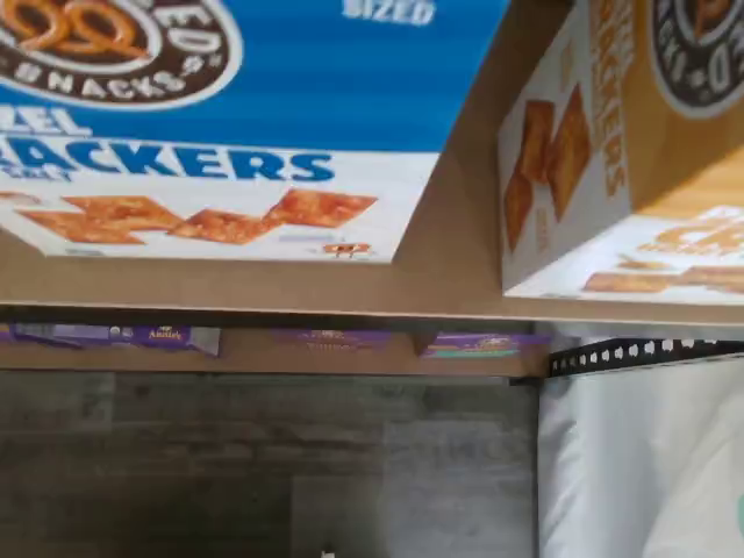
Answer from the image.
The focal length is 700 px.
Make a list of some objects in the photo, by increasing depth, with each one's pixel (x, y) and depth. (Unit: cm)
- blue cracker box: [226, 129], 15.2 cm
- orange cracker box: [621, 155], 17.2 cm
- purple snack box: [204, 340], 80.5 cm
- purple snack box: [443, 345], 81.2 cm
- purple snack box: [322, 340], 82.0 cm

